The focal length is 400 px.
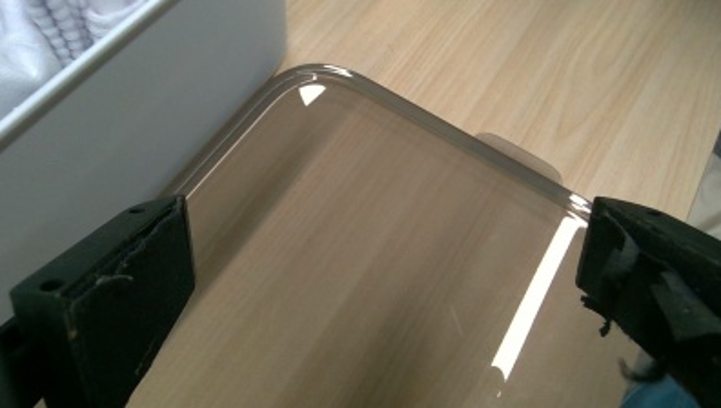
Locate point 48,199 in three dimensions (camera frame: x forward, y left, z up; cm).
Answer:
(11.9, 9.5, 0.1)

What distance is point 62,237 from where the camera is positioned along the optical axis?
5.23 inches

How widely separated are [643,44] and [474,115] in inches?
4.40

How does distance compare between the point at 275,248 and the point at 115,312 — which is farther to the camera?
the point at 275,248

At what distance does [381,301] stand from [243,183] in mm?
79

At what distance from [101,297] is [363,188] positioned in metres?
0.125

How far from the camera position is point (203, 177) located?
0.574ft

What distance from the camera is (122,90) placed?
0.396ft

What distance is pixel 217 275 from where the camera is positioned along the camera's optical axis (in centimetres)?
15.9

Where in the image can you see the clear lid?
[383,265]

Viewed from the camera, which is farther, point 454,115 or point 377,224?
point 454,115

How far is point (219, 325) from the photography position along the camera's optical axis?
15.2cm

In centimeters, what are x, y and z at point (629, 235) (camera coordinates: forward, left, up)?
(7.7, -5.3, -0.6)

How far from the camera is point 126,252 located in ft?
0.223

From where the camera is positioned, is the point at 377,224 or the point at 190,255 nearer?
the point at 190,255

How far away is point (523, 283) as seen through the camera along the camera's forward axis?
0.531ft

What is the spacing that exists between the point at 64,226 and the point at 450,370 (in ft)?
0.477

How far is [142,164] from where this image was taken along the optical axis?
0.485ft
